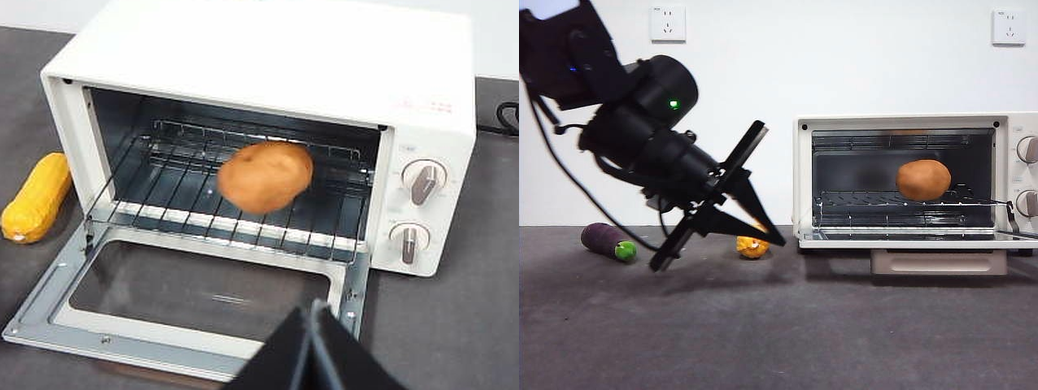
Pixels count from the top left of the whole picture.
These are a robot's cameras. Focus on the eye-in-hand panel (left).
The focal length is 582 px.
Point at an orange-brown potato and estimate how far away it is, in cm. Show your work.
Pixel: (264, 176)
Edge pixels: (219, 190), (312, 162)
Span in pixels = sqrt((312 - 219)**2 + (190 - 162)**2) = 97 px
Actual span ~ 8.8 cm
Depth = focal length * actual span / span in pixels = 582 * 8.8 / 97 = 52.8 cm
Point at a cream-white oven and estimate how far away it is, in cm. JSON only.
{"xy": [280, 40], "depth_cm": 53.5}
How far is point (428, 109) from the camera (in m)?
0.472
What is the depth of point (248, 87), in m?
0.479
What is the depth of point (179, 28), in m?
0.541
